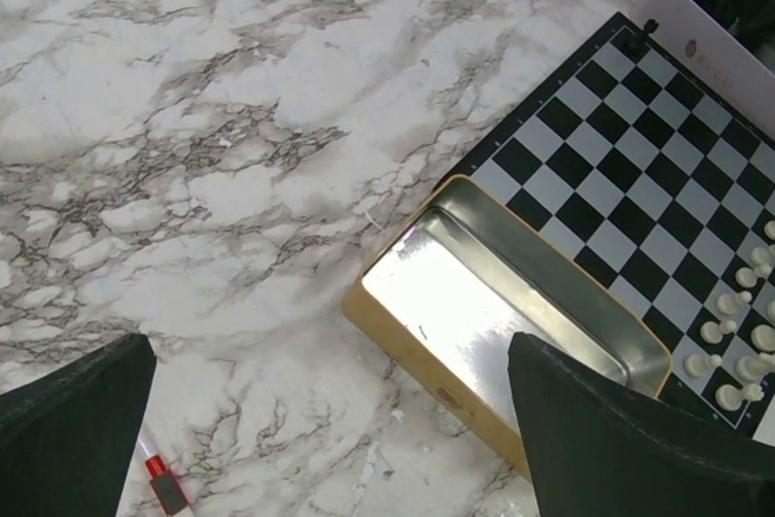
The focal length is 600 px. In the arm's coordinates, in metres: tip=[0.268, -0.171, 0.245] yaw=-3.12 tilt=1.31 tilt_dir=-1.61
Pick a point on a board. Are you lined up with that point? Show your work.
Board: pixel (623, 160)
Where the gripper would land if lowered vertically: (261, 464)
Offset right in the picture ≈ 0.275 m
Offset up in the picture ≈ 0.237 m
Picture right, in the arm's axes = (cos(yaw), sin(yaw)) = (cos(-3.12), sin(-3.12)) = (-1.000, -0.022)
Picture up, in the arm's axes = (-sin(yaw), cos(yaw)) = (0.022, -1.000)
Move = offset right × picture right + offset up × picture up = 0.275 × (-1.000, -0.022) + 0.237 × (0.022, -1.000) = (-0.270, -0.243) m
New position = tip + move = (0.268, -0.171) + (-0.270, -0.243) = (-0.002, -0.414) m
Distance to move = √((-0.270)² + (-0.243)²) = 0.363 m
Lined up (within 0.02 m)? 0.363 ≥ 0.02, so no
